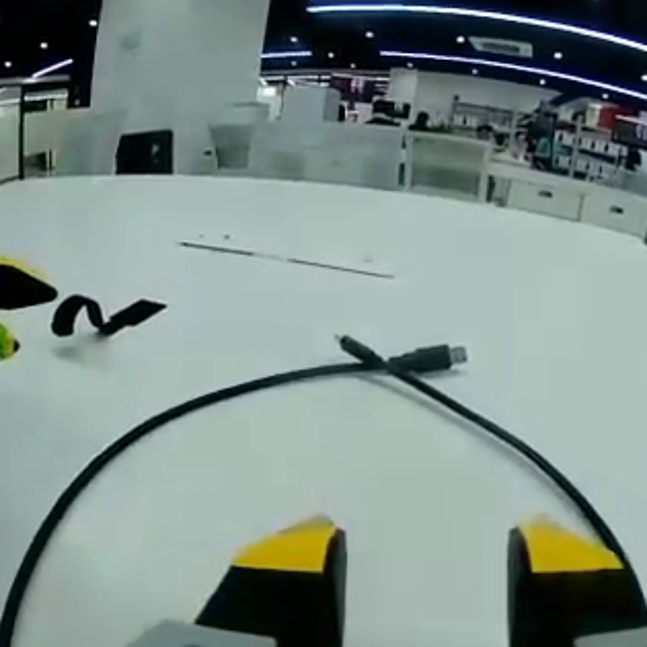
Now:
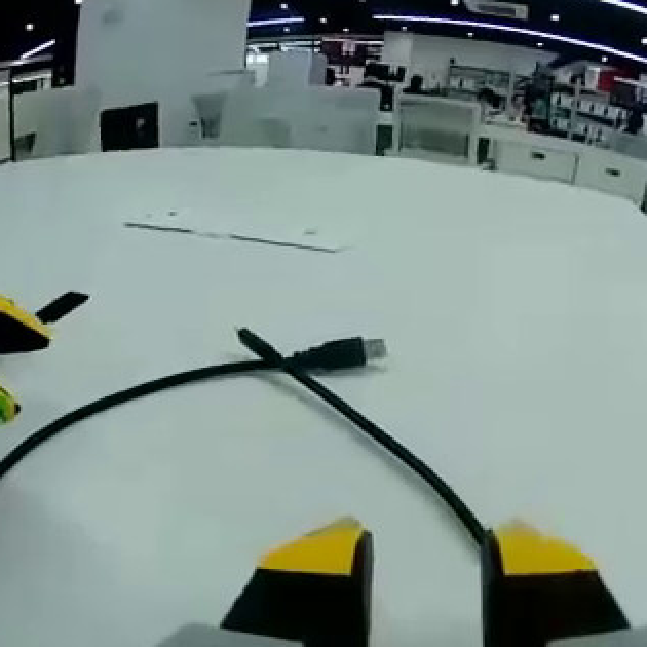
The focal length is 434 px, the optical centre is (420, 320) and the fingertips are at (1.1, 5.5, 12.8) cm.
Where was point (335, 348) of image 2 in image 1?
[426, 353]
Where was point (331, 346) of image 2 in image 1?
[422, 351]
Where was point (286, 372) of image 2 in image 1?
[387, 374]
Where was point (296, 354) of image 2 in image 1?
[393, 358]
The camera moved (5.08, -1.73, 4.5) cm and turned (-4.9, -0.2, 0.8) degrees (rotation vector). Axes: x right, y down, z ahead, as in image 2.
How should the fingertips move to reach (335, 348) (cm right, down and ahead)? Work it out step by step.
Same point in image 1: (426, 353)
Lens distortion: small
Without the rotation = (426, 353) rotated by (4.9, 0.2, -0.8) degrees = (428, 316)
Parallax in x = 428 − 335 = 93 px
Pixels from centre = 428 − 420 = 8 px
Depth = (focal length × move right − pixels from centre × move ahead) / parallax = (434 × 5.08 − 8 × 4.5) / 93 = (2204.72 − 36) / 93 = 2168.72 / 93 = 23.3 cm
Right of the camera = (x − centre x) × depth / focal length = (335 − 420) × 23.3 / 434 = -4.6 cm
Down from the camera = (y − centre y) × depth / focal length = (348 − 320) × 23.3 / 434 = 1.5 cm
From the fingertips = (right, down, depth) − fingertips = (-4.6, 1.5, 23.3) − (1.1, 5.5, 12.8) = (-5.7, -4.0, 10.5) cm
Between the fingers? no
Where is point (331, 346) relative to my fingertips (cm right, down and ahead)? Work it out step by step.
Same point in image 1: (422, 351)
Lens distortion: small
Without the rotation = (422, 351) rotated by (4.9, 0.2, -0.8) degrees = (424, 314)
Parallax in x = 424 − 331 = 93 px
Pixels from centre = 424 − 420 = 4 px
Depth = (focal length × move right − pixels from centre × move ahead) / parallax = (434 × 5.08 − 4 × 4.5) / 93 = (2204.72 − 18) / 93 = 2186.72 / 93 = 23.5 cm
Right of the camera = (x − centre x) × depth / focal length = (331 − 420) × 23.5 / 434 = -4.8 cm
Down from the camera = (y − centre y) × depth / focal length = (346 − 320) × 23.5 / 434 = 1.4 cm
From the fingertips = (right, down, depth) − fingertips = (-4.8, 1.4, 23.5) − (1.1, 5.5, 12.8) = (-5.9, -4.1, 10.7) cm
Between the fingers? no
